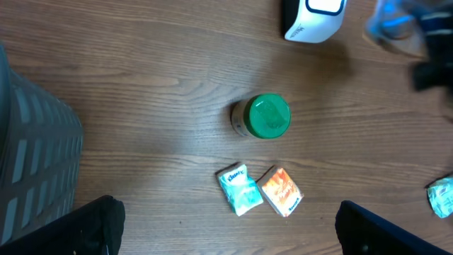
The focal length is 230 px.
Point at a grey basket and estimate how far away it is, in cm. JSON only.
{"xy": [41, 131], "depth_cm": 17.1}
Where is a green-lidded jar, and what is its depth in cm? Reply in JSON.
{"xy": [262, 113], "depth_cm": 32.2}
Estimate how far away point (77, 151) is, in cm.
29.9
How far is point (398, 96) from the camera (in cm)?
50.6
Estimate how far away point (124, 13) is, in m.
0.354
